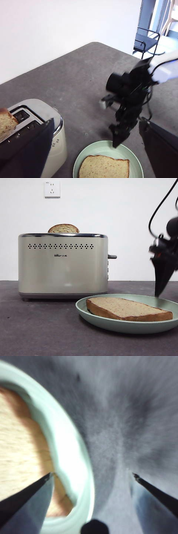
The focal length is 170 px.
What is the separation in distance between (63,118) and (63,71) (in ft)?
1.056

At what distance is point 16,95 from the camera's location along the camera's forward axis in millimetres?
760

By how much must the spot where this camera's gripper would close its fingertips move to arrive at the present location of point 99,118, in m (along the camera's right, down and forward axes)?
(0.036, 0.092, 0.534)

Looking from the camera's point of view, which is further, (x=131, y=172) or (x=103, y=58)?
(x=103, y=58)

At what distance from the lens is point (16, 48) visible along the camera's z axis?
804 millimetres

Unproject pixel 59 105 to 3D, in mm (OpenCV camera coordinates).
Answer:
(-126, 71, 719)

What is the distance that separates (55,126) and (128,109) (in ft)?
0.660

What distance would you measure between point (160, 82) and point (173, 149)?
0.360 m

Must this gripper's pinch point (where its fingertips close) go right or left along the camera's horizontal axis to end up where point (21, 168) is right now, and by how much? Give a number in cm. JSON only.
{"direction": "left", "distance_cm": 4.0}

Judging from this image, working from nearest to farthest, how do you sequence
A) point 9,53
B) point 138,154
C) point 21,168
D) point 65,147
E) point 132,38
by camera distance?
point 21,168 < point 65,147 < point 138,154 < point 9,53 < point 132,38

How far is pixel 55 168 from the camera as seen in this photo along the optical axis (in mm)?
479

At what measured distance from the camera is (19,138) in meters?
0.099

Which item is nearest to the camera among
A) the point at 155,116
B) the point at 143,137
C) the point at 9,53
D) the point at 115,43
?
the point at 143,137

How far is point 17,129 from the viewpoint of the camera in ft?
1.345

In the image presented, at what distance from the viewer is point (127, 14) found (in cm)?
137.9

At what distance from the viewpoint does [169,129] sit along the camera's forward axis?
24.57 inches

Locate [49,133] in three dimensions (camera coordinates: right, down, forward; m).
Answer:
(-0.027, 0.031, 0.118)

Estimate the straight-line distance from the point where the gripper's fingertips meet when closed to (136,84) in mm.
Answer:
324

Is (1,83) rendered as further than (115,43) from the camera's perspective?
No

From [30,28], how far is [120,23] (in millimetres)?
815

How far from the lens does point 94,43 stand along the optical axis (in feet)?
3.881

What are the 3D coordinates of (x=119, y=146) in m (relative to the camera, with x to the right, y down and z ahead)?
(0.101, 0.190, 0.555)

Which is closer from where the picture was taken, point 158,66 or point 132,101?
point 158,66

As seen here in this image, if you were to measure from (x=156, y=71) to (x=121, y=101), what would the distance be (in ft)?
0.424

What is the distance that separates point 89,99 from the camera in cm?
74.9

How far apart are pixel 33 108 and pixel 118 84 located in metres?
0.236

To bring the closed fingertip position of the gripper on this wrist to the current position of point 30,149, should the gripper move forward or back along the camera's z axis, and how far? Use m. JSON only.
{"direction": "back", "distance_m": 0.039}
